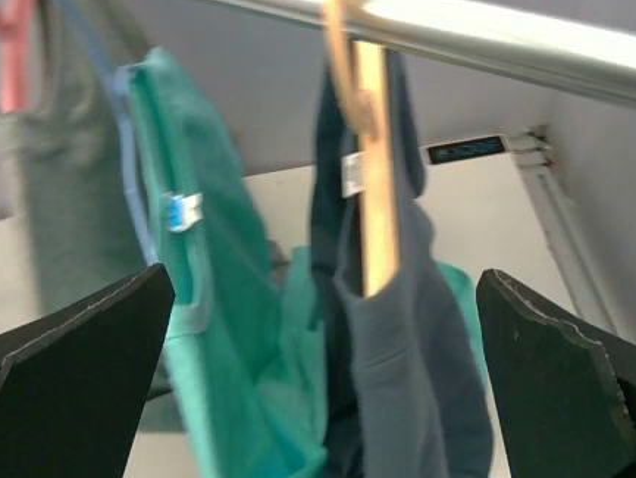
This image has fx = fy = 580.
The spot at (46,30) is farther from the camera than the spot at (491,311) by 28 centimetres.
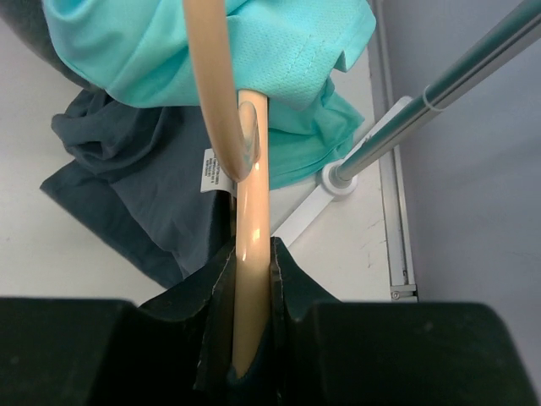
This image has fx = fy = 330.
The spot at (126,167) is farther from the camera than the spot at (216,117) by 28 centimetres.
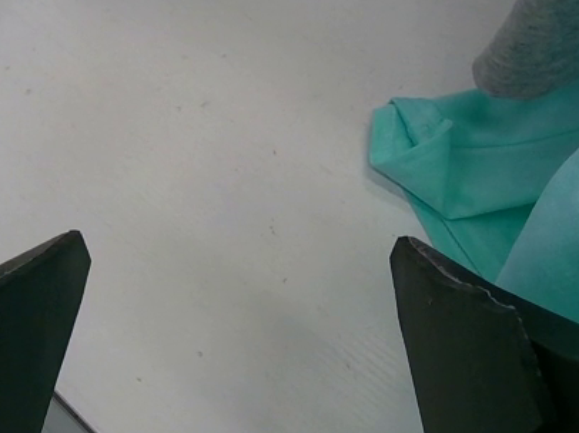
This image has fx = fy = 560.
The spot at (350,12) is farther from the camera than the spot at (93,277) by 7 centimetres.
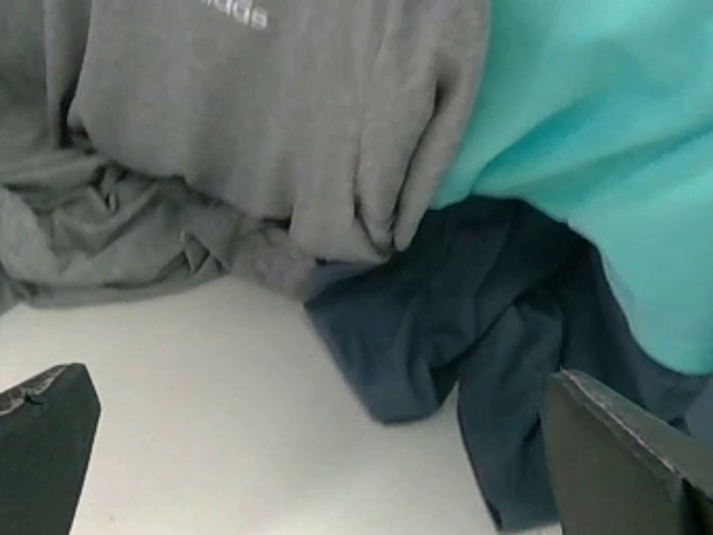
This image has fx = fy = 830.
The spot at (61,307) is farther from the camera than the spot at (655,261) by 16 centimetres.
